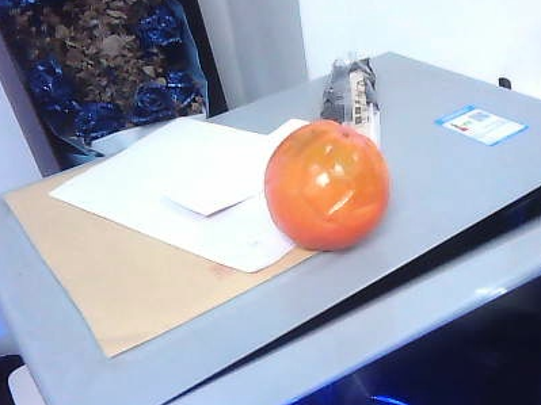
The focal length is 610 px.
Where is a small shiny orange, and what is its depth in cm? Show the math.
Location: (327, 172)
Edges: (326, 121), (326, 249)
Size in pixels = 249 - 121 = 128 px
Real size: about 7.8 cm
Distance from the camera = focal length * real size / size in pixels = 610 * 7.8 / 128 = 37.2 cm
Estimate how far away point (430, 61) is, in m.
0.888
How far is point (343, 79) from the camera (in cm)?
58.0
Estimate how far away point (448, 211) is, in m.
0.413
